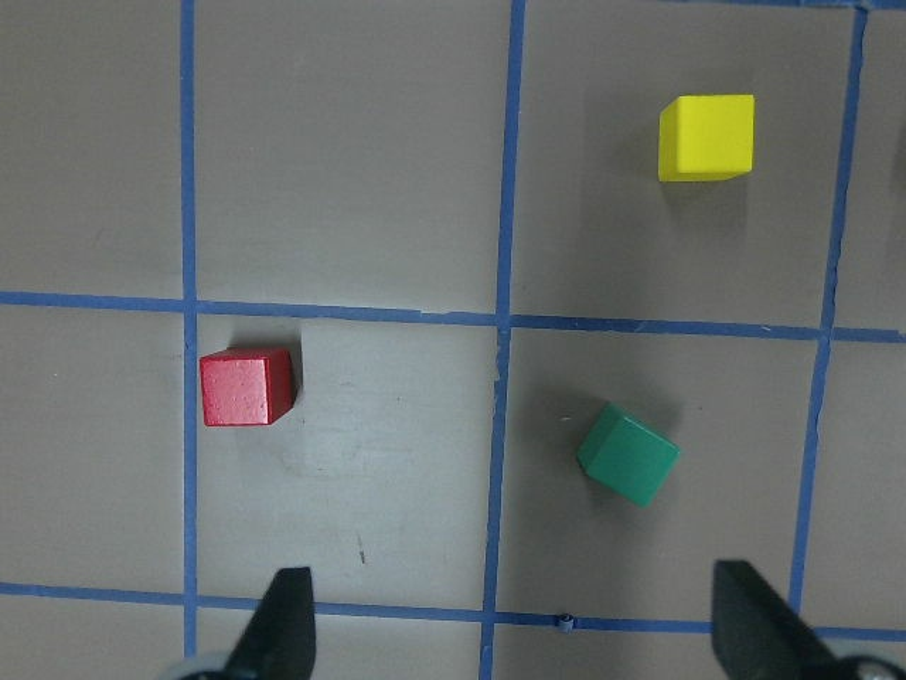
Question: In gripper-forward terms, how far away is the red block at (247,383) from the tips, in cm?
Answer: around 29 cm

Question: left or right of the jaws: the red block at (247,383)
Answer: left

